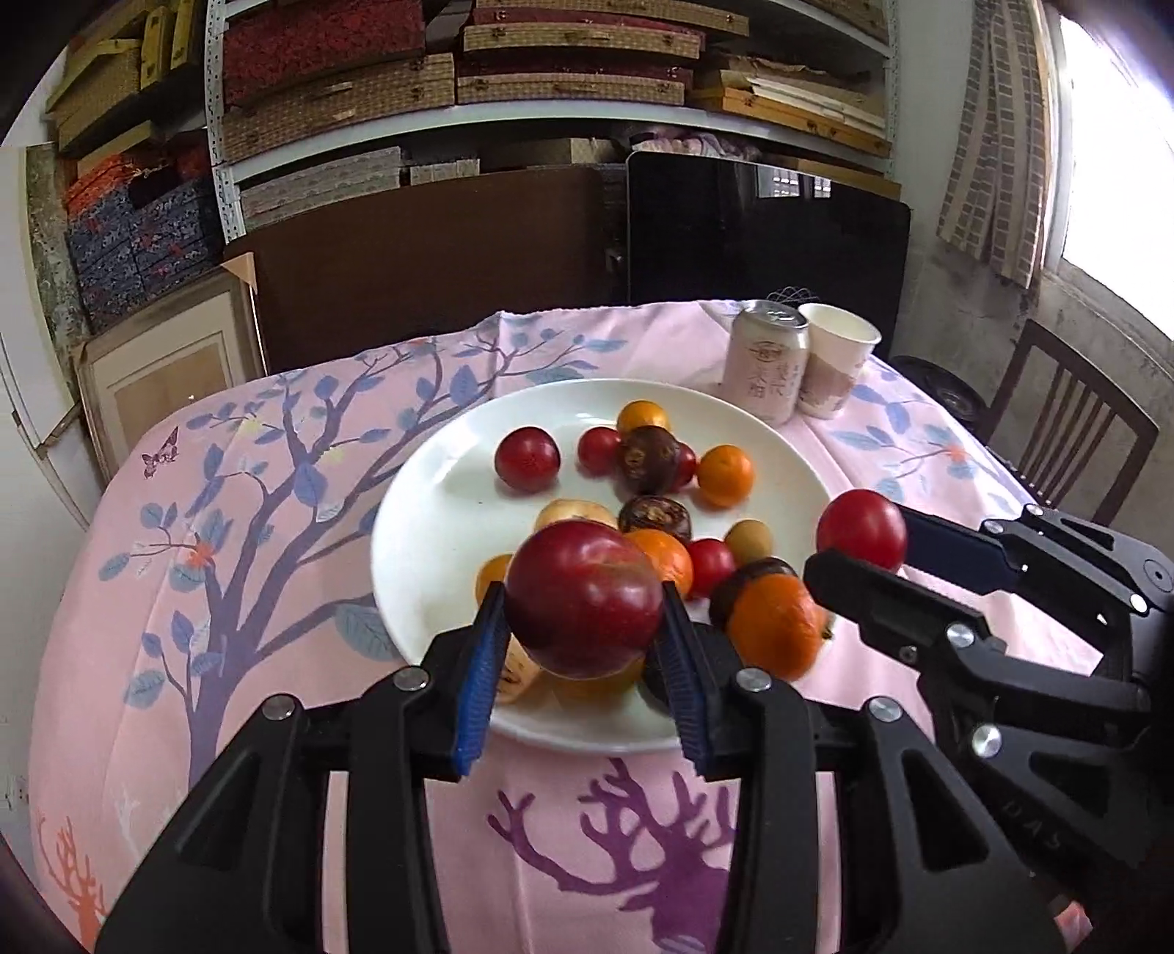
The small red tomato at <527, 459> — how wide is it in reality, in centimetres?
3.8 centimetres.
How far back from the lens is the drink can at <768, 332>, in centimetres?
29.3 centimetres.
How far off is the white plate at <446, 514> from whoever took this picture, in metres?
0.260 metres.
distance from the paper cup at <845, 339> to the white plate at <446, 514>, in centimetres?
31.0 centimetres.
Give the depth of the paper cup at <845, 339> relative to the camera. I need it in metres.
0.288 metres.
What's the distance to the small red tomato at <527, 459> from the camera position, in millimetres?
260 millimetres.
